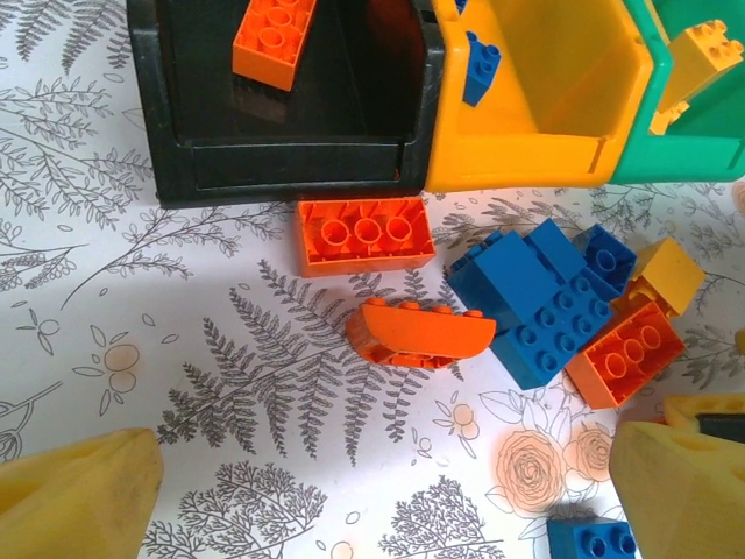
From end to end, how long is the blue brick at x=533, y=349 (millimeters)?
Approx. 63 millimeters.
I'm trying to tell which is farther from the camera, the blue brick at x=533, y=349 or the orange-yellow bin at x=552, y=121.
The orange-yellow bin.
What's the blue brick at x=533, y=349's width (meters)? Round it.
Approx. 0.03 meters.
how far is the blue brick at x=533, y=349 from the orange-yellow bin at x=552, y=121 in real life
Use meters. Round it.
Approx. 0.15 meters.
